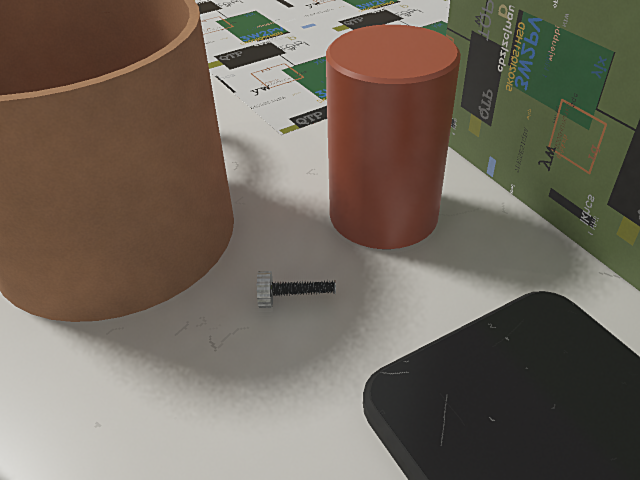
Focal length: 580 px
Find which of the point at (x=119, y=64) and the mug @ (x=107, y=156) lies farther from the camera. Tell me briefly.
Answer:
Farther: the point at (x=119, y=64)
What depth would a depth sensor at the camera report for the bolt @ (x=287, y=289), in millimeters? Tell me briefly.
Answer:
I'd say 187 mm.
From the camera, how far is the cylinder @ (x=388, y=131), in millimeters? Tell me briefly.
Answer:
Somewhere near 176 mm.
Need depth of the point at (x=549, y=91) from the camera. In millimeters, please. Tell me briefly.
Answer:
Its depth is about 196 mm.
